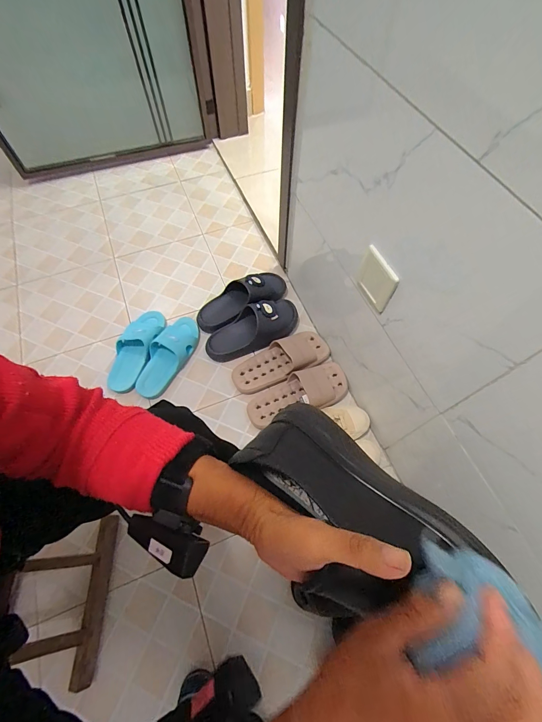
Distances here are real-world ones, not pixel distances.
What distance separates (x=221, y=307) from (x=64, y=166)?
1143mm

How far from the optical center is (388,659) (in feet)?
0.576

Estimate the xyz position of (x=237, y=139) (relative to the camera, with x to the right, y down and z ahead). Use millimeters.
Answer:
(-142, -939, 1349)

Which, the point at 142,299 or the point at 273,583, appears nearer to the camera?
the point at 273,583

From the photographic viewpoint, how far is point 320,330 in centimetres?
100.3

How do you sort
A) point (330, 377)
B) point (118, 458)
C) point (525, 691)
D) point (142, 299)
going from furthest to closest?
point (142, 299), point (330, 377), point (118, 458), point (525, 691)

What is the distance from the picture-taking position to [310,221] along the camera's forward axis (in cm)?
84.3

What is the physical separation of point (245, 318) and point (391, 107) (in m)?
0.659

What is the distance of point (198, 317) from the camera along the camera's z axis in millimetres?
952

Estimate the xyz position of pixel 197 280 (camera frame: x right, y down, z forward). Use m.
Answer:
(-0.237, -0.259, 1.030)

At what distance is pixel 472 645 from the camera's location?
16.2cm

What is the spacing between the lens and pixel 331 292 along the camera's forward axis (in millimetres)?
969

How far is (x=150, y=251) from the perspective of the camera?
1.102 m

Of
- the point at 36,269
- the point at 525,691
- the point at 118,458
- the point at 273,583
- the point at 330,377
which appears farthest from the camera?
the point at 36,269

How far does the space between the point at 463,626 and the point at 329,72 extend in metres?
0.821

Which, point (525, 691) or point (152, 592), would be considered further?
point (152, 592)

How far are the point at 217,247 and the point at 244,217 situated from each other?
6.32 inches

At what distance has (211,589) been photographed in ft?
2.161

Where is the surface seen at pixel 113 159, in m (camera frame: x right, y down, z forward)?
(-0.694, -0.886, 1.404)

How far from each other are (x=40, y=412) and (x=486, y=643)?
12.52 inches

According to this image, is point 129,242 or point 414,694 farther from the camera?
point 129,242

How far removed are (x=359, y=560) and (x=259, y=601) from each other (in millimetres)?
593

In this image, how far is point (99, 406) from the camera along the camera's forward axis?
29.6 centimetres
